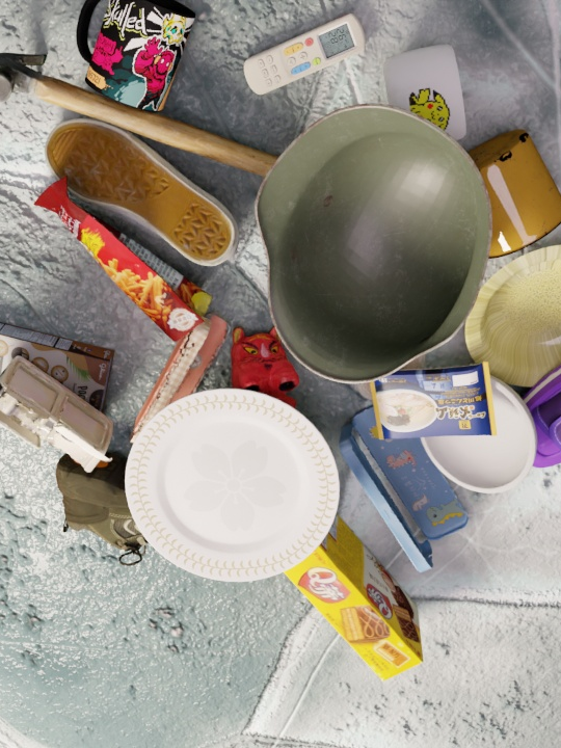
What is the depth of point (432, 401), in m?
1.052
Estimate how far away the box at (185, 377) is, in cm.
111.3
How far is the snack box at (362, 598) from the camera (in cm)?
118.7
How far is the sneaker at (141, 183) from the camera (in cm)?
100.7
